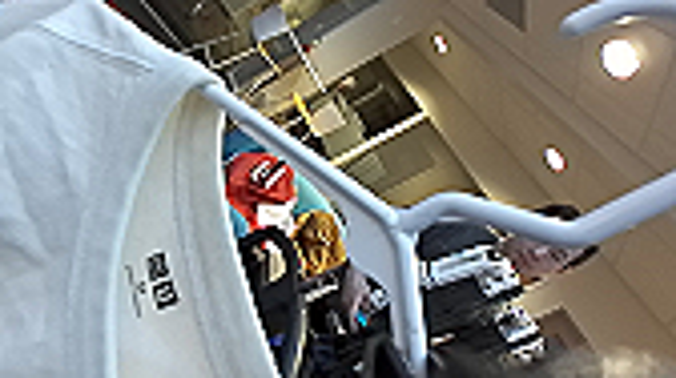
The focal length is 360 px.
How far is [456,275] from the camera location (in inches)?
36.09

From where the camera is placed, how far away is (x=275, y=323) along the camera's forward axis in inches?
28.45

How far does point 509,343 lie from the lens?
3.320 feet

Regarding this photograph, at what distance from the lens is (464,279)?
0.948m

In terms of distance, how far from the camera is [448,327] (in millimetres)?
964

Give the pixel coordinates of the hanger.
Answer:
(404,227)
